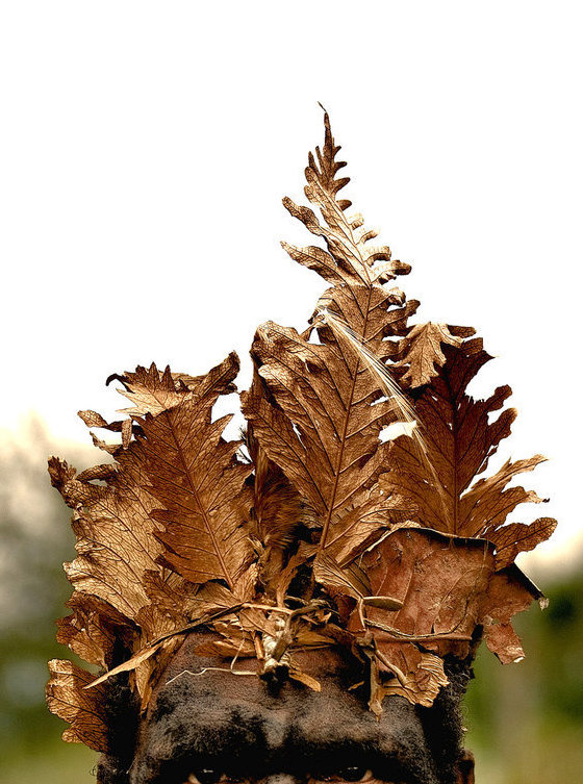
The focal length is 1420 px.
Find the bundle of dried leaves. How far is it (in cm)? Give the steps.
Position in the image: (303, 500)
Endpoints: (48, 687), (485, 359)
Size in pixels = sqrt((485 - 48)^2 + (687 - 359)^2) = 546 px
Actual size ≈ 23.9 cm
Distance from the camera = focal length * actual size / size in pixels = 1420 * 23.9 / 546 = 62.2 cm
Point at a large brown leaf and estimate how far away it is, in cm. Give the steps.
Position in the image: (333, 375)
Endpoints: (327, 119), (333, 556)
Size in pixels = sqrt((333 - 327)^2 + (556 - 119)^2) = 437 px
Actual size ≈ 19.1 cm
Distance from the camera = focal length * actual size / size in pixels = 1420 * 19.1 / 437 = 62.1 cm
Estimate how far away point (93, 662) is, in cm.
64.9
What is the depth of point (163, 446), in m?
0.615
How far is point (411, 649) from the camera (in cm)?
60.7
